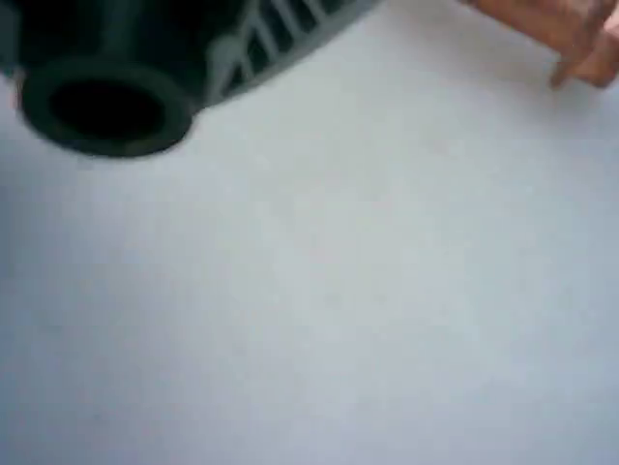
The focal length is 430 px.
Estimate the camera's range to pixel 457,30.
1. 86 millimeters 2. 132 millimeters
2. 132 millimeters

